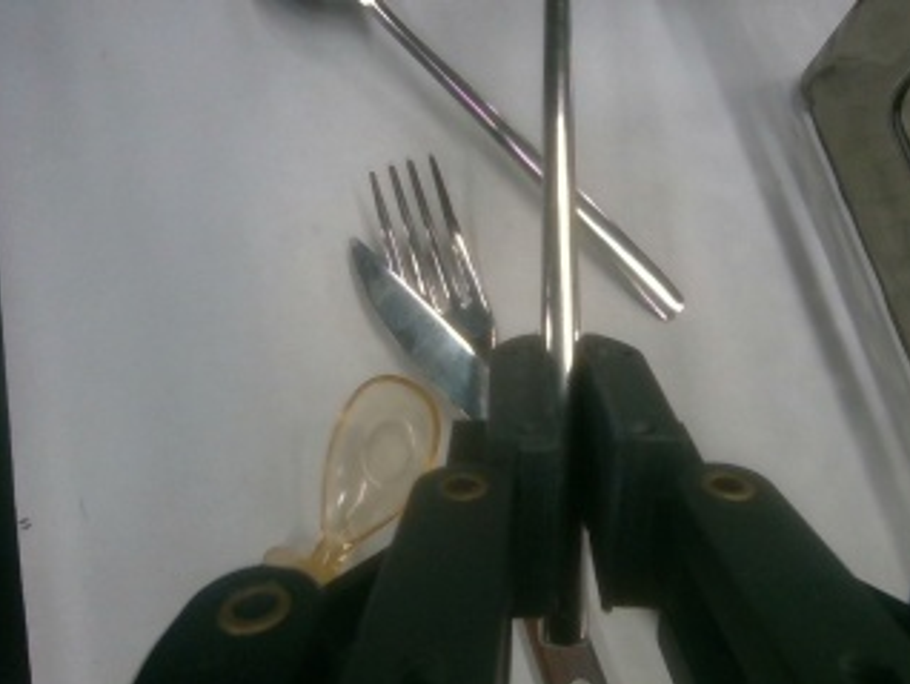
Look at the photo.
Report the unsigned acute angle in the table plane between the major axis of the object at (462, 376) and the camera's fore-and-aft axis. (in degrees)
40

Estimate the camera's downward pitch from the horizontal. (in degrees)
75

